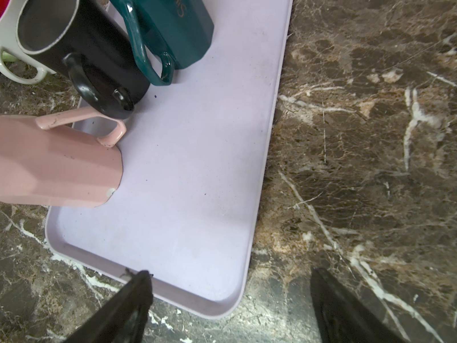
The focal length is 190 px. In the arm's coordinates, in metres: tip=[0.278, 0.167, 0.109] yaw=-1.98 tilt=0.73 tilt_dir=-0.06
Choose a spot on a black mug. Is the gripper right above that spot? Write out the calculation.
Black mug: pixel (68, 33)
Spot straight below the gripper: (260, 246)
Gap right in the picture ≈ -0.143 m
Gap up in the picture ≈ 0.169 m
Picture right, in the arm's axes = (cos(yaw), sin(yaw)) = (cos(-1.98), sin(-1.98)) = (-0.398, -0.917)
Picture up, in the arm's axes = (-sin(yaw), cos(yaw)) = (0.917, -0.398)
Move = gap right × picture right + gap up × picture up = -0.143 × (-0.398, -0.917) + 0.169 × (0.917, -0.398) = (0.212, 0.064) m
New position = tip + move = (0.278, 0.167) + (0.212, 0.064) = (0.490, 0.231) m
Distance to move = √(0.212² + 0.064²) = 0.221 m
Lined up (within 0.02 m)? 0.221 ≥ 0.02, so no
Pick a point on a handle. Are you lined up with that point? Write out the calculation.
Handle: pixel (50, 120)
Spot straight below the gripper: (260, 246)
Gap right in the picture ≈ -0.174 m
Gap up in the picture ≈ 0.107 m
Picture right, in the arm's axes = (cos(yaw), sin(yaw)) = (cos(-1.98), sin(-1.98)) = (-0.398, -0.917)
Picture up, in the arm's axes = (-sin(yaw), cos(yaw)) = (0.917, -0.398)
Move = gap right × picture right + gap up × picture up = -0.174 × (-0.398, -0.917) + 0.107 × (0.917, -0.398) = (0.167, 0.117) m
New position = tip + move = (0.278, 0.167) + (0.167, 0.117) = (0.445, 0.284) m
Distance to move = √(0.167² + 0.117²) = 0.204 m
Lined up (within 0.02 m)? 0.204 ≥ 0.02, so no
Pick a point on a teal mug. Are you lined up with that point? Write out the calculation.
Teal mug: pixel (170, 26)
Spot straight below the gripper: (260, 246)
Gap right in the picture ≈ -0.074 m
Gap up in the picture ≈ 0.200 m
Picture right, in the arm's axes = (cos(yaw), sin(yaw)) = (cos(-1.98), sin(-1.98)) = (-0.398, -0.917)
Picture up, in the arm's axes = (-sin(yaw), cos(yaw)) = (0.917, -0.398)
Move = gap right × picture right + gap up × picture up = -0.074 × (-0.398, -0.917) + 0.200 × (0.917, -0.398) = (0.213, -0.012) m
New position = tip + move = (0.278, 0.167) + (0.213, -0.012) = (0.491, 0.155) m
Distance to move = √(0.213² + (-0.012)²) = 0.213 m
Lined up (within 0.02 m)? 0.213 ≥ 0.02, so no
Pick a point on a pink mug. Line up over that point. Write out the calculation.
Pink mug: pixel (30, 161)
Spot straight below the gripper: (260, 246)
Gap right in the picture ≈ -0.174 m
Gap up in the picture ≈ 0.069 m
Picture right, in the arm's axes = (cos(yaw), sin(yaw)) = (cos(-1.98), sin(-1.98)) = (-0.398, -0.917)
Picture up, in the arm's axes = (-sin(yaw), cos(yaw)) = (0.917, -0.398)
Move = gap right × picture right + gap up × picture up = -0.174 × (-0.398, -0.917) + 0.069 × (0.917, -0.398) = (0.133, 0.132) m
New position = tip + move = (0.278, 0.167) + (0.133, 0.132) = (0.411, 0.299) m
Distance to move = √(0.133² + 0.132²) = 0.187 m
Lined up already (within 0.02 m)? 0.187 ≥ 0.02, so no
